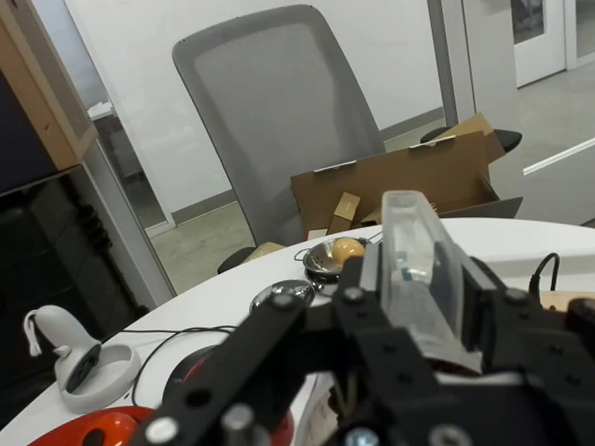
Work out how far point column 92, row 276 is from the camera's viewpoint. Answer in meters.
The camera is 1.001 meters from point column 92, row 276.

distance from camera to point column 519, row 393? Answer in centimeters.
Maybe 9.3 centimeters.

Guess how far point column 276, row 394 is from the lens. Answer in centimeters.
I'd estimate 11.6 centimeters.

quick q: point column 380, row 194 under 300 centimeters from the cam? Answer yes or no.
Yes.

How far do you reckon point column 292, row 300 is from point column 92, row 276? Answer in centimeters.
Just about 98.6 centimeters.

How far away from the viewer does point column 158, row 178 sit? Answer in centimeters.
Roughly 292.2 centimeters.

